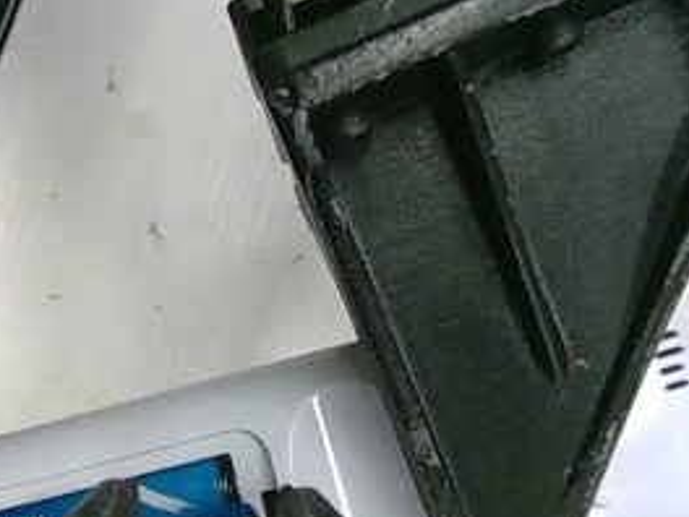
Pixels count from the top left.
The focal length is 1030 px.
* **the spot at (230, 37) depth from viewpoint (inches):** 14.2
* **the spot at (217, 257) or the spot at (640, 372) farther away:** spot at (217, 257)
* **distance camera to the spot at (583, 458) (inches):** 5.8
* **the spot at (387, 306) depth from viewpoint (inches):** 5.8
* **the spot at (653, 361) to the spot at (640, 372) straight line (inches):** 0.5
